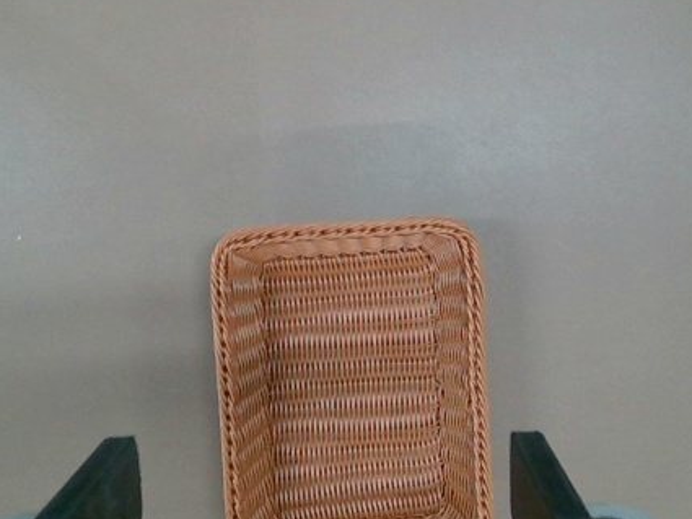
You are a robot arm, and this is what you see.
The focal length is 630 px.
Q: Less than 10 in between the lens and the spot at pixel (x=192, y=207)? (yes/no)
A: no
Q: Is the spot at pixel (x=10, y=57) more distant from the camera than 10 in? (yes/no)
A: yes
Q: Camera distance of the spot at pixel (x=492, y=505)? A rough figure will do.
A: 23 in
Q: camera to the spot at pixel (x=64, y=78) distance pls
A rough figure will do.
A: 25 in
